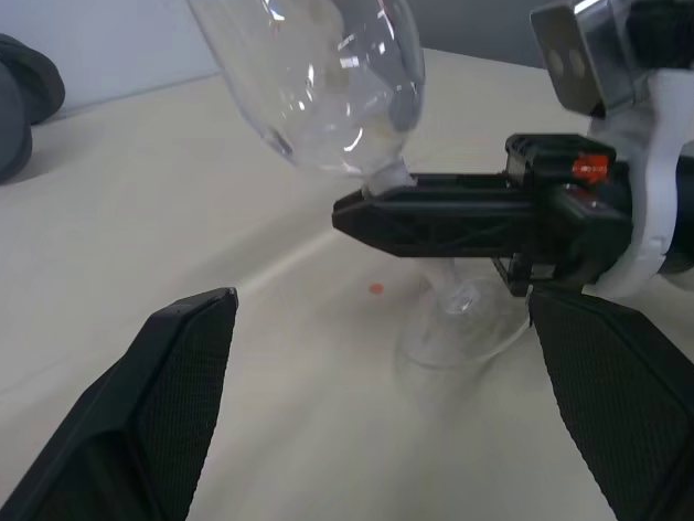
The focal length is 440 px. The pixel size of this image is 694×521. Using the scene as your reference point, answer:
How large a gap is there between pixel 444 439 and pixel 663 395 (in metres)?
0.150

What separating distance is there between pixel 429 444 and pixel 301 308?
0.108 m

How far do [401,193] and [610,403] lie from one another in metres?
0.101

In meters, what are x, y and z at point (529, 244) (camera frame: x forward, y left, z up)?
(0.155, -0.065, 0.006)

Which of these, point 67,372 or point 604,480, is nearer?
point 604,480

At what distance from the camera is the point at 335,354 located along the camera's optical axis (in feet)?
0.772

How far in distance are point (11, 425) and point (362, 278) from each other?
0.650 ft

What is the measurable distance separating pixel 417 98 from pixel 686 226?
4.10 inches

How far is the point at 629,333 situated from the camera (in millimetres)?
70

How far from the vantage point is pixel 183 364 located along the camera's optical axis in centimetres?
7.1

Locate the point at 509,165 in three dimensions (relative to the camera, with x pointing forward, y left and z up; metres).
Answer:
(0.168, -0.063, 0.037)

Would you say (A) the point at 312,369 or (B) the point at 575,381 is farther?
(A) the point at 312,369

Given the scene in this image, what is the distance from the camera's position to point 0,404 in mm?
210

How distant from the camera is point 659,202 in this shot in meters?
0.138

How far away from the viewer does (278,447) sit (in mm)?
194

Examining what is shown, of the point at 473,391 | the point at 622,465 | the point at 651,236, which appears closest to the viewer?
the point at 622,465

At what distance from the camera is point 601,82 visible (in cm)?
13.7

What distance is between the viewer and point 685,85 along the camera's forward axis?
0.131 m

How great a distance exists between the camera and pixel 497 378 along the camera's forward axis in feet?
0.732

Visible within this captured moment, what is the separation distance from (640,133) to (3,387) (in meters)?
0.301

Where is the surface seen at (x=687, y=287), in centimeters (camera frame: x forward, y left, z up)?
(17.4, -13.9, -1.1)

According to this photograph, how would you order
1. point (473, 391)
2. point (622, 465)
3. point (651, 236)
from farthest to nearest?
1. point (473, 391)
2. point (651, 236)
3. point (622, 465)

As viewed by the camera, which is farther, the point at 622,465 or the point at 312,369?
the point at 312,369
